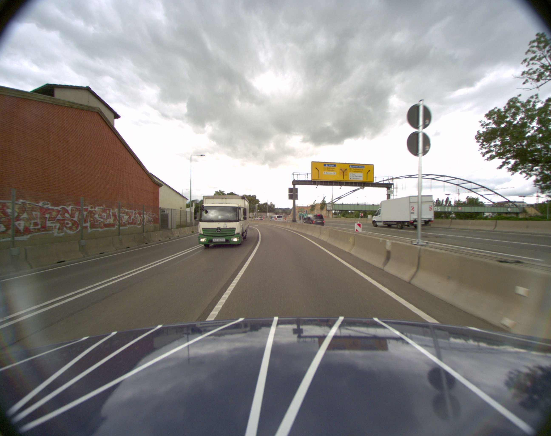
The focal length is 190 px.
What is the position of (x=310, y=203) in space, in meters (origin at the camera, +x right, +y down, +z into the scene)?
(11.48, -5.57, 64.87)

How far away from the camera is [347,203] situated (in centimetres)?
6713

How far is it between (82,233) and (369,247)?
598 inches

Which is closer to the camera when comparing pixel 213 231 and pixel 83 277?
pixel 83 277

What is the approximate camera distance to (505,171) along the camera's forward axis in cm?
2063

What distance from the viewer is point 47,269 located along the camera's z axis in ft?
24.8

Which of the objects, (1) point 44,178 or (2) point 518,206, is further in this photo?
(2) point 518,206

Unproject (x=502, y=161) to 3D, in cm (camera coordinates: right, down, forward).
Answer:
(2049, -533, 1756)

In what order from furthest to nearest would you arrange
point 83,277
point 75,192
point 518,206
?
point 518,206 > point 75,192 > point 83,277

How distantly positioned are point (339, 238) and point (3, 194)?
45.9 ft

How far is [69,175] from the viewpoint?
413 inches

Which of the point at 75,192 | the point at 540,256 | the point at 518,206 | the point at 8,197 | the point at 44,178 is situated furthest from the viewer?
the point at 518,206

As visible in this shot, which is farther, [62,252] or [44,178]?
[44,178]

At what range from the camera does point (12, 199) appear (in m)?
6.74

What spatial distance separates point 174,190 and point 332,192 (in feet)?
113

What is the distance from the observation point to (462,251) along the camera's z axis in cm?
791

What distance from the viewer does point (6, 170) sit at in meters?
7.73

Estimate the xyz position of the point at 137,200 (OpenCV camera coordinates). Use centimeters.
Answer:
(-1227, -170, 1706)

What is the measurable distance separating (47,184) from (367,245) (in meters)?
14.6

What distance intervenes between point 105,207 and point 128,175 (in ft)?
12.4

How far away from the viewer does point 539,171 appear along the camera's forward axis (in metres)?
18.7

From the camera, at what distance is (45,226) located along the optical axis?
9204 mm

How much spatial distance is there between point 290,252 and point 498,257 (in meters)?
7.45
